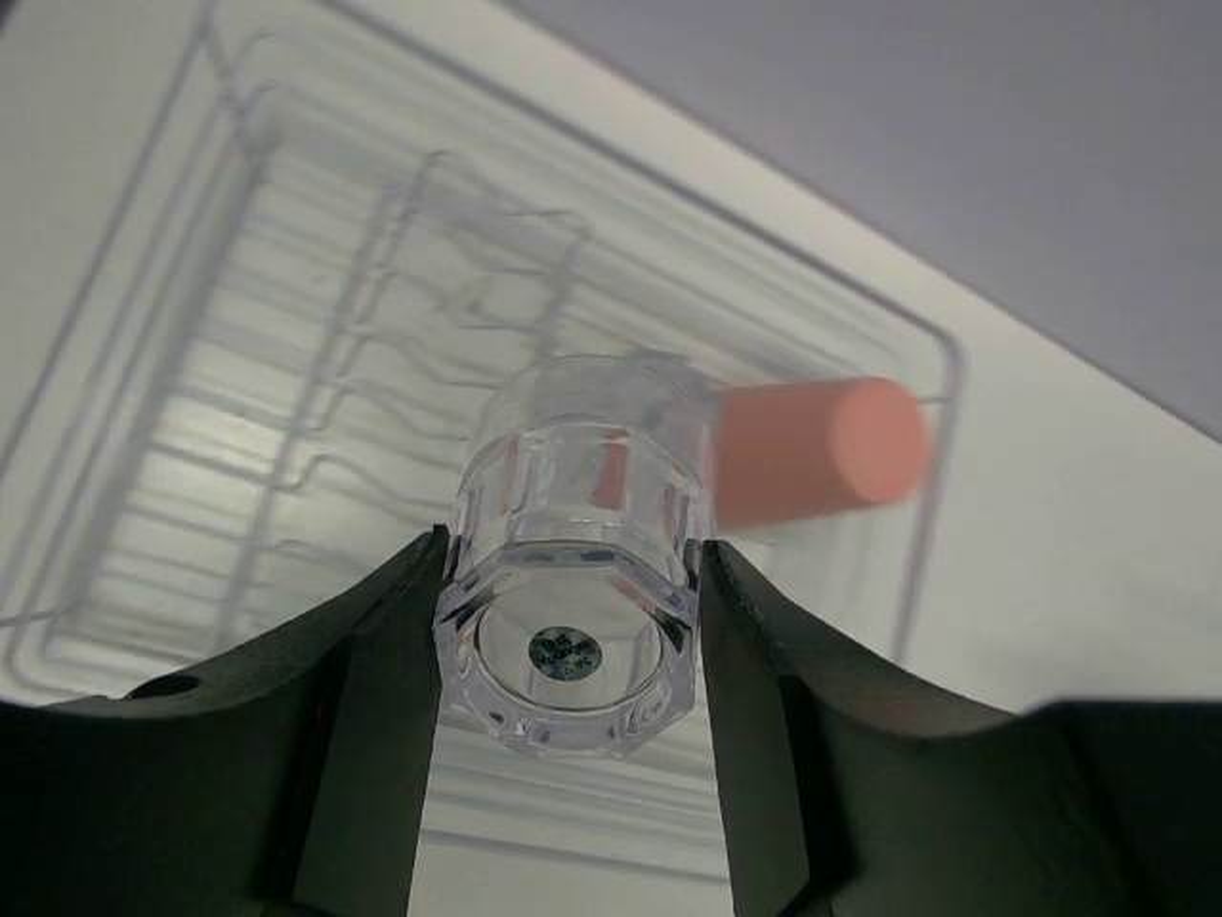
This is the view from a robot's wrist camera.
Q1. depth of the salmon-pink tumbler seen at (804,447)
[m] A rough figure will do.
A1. 0.35 m.

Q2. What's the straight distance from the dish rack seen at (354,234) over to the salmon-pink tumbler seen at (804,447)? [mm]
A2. 263 mm.

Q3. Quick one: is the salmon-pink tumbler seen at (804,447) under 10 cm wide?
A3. Yes.

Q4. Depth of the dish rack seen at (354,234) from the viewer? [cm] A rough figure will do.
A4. 40 cm.

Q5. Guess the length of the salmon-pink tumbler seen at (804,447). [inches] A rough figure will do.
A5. 4 in.

